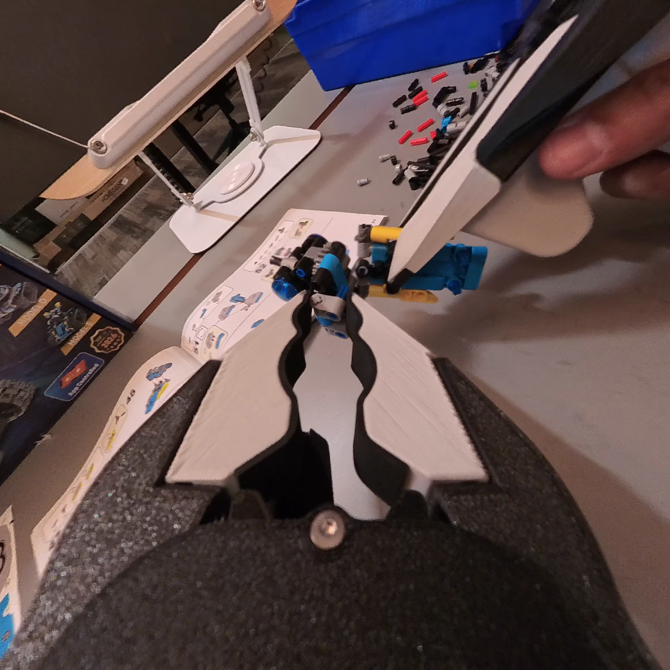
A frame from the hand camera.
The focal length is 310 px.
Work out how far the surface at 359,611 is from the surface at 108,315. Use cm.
37.5 cm.
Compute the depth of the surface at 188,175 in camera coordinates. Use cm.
266.9 cm.
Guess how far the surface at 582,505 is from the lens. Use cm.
12.5 cm.
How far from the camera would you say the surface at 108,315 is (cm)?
32.7 cm.
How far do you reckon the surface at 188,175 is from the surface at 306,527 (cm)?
322.6 cm.
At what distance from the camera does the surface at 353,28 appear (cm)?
36.1 cm.
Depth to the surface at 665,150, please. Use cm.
11.5 cm.
